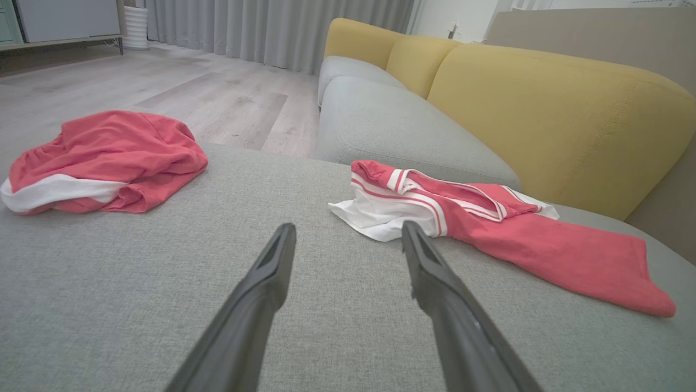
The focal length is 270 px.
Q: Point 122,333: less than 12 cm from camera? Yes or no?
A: No.
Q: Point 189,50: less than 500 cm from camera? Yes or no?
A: Yes.
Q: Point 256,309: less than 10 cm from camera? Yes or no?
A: Yes.
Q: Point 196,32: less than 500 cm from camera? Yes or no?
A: Yes.
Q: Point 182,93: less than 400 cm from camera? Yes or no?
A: Yes.
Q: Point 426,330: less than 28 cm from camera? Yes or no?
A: Yes.
